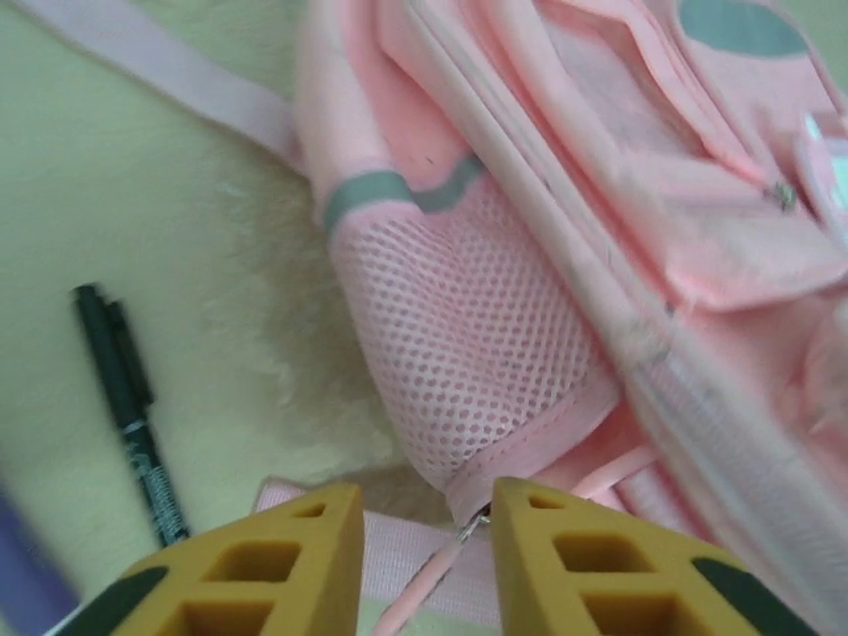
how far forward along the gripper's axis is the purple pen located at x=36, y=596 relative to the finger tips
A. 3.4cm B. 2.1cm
B. 2.1cm

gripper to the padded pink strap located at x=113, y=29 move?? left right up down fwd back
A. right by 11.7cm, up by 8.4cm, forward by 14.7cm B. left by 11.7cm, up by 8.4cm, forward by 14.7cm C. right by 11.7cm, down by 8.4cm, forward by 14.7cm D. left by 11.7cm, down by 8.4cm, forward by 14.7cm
B. left by 11.7cm, up by 8.4cm, forward by 14.7cm

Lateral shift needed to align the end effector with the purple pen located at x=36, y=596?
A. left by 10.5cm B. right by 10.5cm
A. left by 10.5cm

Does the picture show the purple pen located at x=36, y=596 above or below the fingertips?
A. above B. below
B. below

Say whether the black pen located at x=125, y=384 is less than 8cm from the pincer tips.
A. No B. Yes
A. No

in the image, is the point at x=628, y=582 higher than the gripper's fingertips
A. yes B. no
B. no

